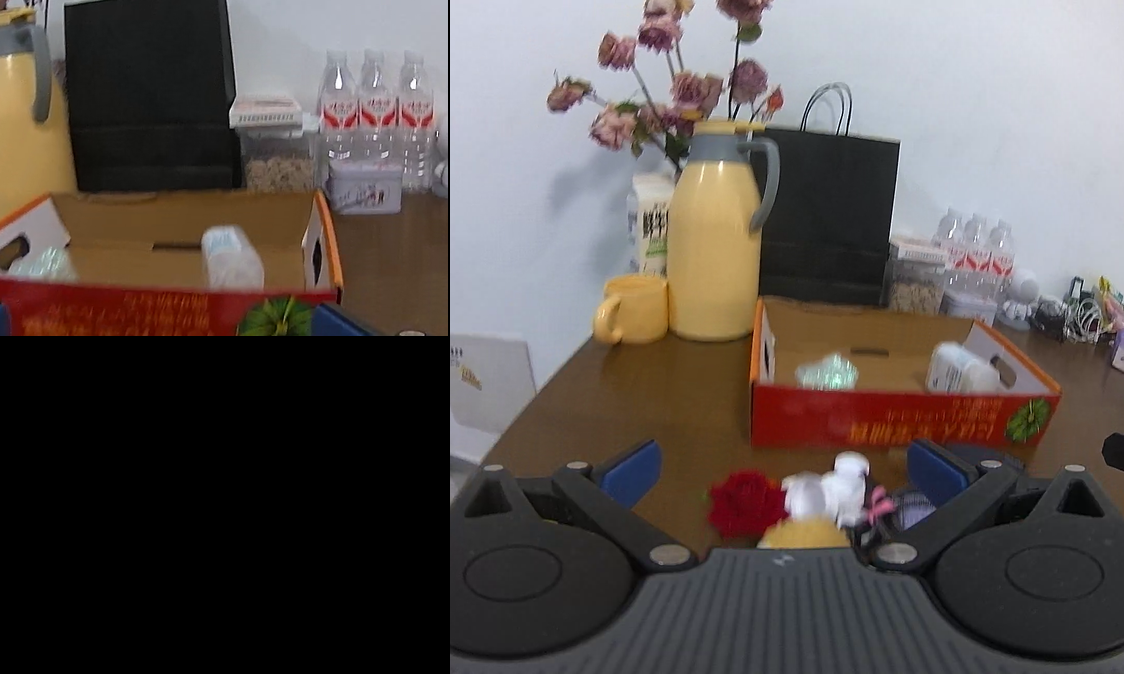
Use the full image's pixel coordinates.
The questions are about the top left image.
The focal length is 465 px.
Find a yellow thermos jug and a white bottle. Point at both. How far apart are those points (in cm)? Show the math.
Yellow thermos jug: at (18, 132), depth: about 58.4 cm
White bottle: at (231, 257), depth: about 36.3 cm
Gap in the image plane: about 27.7 cm
Depth gap = 58.4 - 36.3 = 22.1 cm
Straight-line distance = sqrt(gap in the image plane^2 + depth gap^2) = sqrt(27.7^2 + 22.1^2) = 35.4 cm
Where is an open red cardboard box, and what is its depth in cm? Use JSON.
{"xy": [136, 325], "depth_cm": 32.3}
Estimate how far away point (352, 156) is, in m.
0.669
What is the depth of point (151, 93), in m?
0.674
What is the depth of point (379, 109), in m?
0.646
